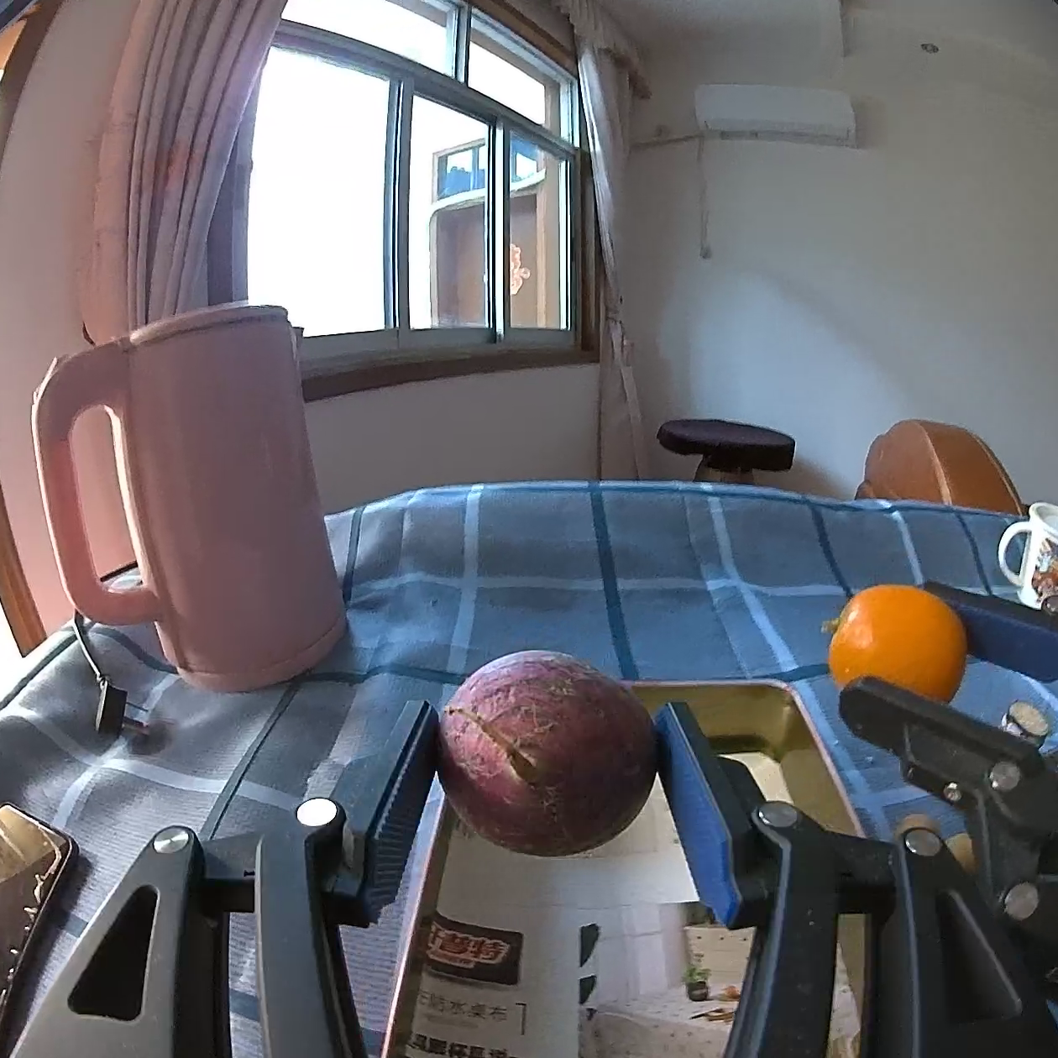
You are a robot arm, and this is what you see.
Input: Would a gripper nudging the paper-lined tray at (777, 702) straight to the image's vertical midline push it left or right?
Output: Left.
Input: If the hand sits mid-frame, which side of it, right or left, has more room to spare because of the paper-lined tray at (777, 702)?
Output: Left.
